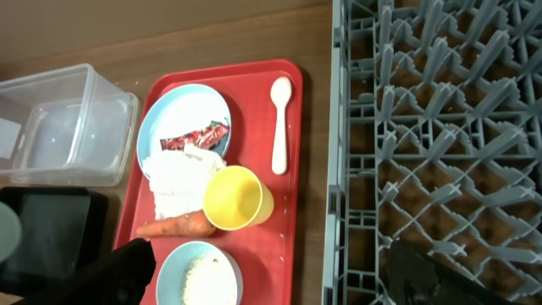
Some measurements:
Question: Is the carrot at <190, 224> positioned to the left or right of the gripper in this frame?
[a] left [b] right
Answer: [a] left

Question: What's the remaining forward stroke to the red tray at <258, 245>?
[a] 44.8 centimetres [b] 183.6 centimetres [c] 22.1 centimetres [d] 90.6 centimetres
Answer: [c] 22.1 centimetres

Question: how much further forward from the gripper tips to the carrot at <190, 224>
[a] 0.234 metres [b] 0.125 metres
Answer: [a] 0.234 metres

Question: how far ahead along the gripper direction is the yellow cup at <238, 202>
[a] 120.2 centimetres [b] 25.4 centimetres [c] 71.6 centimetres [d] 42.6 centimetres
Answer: [b] 25.4 centimetres

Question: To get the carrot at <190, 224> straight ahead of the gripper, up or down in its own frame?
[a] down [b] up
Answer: [a] down

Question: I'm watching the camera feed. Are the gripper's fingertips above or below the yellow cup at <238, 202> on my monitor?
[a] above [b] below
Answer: [b] below

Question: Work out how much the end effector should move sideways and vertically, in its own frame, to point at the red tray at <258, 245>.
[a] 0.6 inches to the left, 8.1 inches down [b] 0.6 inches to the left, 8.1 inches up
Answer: [a] 0.6 inches to the left, 8.1 inches down

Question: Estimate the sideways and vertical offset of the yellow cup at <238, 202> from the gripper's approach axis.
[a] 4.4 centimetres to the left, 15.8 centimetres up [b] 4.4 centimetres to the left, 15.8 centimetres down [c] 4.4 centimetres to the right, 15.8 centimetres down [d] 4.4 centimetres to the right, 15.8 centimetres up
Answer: [b] 4.4 centimetres to the left, 15.8 centimetres down

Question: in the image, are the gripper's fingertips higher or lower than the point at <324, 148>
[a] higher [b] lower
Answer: [b] lower

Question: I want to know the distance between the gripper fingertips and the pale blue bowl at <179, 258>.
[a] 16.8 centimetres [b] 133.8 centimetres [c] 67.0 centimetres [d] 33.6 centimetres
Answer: [d] 33.6 centimetres

